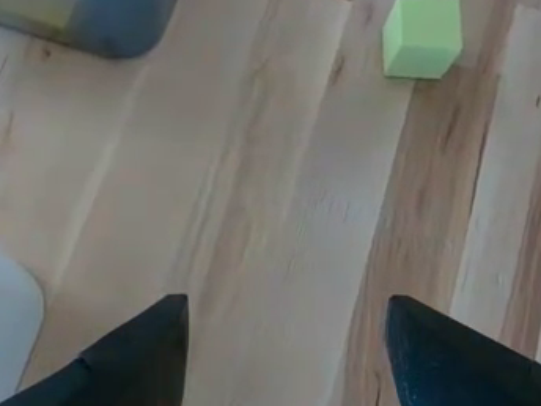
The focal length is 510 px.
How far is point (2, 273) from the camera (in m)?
0.180
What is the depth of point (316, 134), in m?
0.262
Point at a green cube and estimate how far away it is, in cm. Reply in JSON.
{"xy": [420, 35], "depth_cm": 24.5}
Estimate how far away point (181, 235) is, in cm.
24.6
